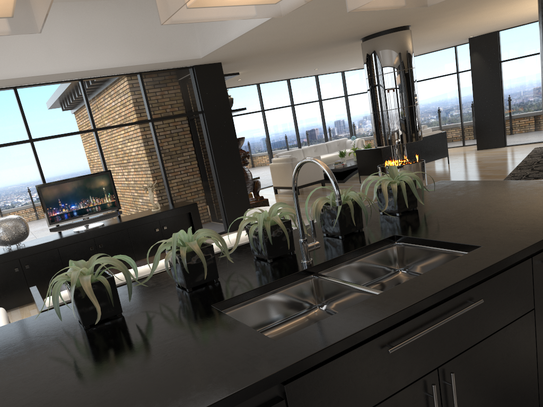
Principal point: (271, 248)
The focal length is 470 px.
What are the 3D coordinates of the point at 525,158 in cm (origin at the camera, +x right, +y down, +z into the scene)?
(516, -183, 951)

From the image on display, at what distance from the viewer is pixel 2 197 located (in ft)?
20.7

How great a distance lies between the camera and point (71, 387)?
3.99 feet

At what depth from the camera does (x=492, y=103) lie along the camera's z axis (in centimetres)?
1154

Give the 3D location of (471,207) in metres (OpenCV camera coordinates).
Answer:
(0.95, -0.19, 2.23)

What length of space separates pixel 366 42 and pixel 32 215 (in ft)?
19.5

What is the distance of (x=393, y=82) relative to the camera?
7772mm

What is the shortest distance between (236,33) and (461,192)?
4.26m

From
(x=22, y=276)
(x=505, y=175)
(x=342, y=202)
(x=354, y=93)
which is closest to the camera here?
(x=342, y=202)

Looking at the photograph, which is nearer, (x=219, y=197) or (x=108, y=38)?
(x=108, y=38)

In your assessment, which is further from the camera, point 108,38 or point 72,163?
point 72,163

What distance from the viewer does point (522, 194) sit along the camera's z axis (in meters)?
2.29

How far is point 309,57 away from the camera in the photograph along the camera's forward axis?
30.1ft

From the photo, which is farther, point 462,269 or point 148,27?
point 148,27

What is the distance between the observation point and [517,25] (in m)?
10.8

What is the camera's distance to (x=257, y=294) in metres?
1.70

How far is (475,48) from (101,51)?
30.2 ft

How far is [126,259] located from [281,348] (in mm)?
867

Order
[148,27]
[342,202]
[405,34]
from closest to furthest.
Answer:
[342,202], [148,27], [405,34]

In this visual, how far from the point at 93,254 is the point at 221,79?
3.48m

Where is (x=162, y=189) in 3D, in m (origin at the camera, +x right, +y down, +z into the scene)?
(-1.73, -0.93, 7.42)

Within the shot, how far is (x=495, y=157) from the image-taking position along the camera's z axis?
10.5 metres

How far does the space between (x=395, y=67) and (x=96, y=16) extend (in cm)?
460
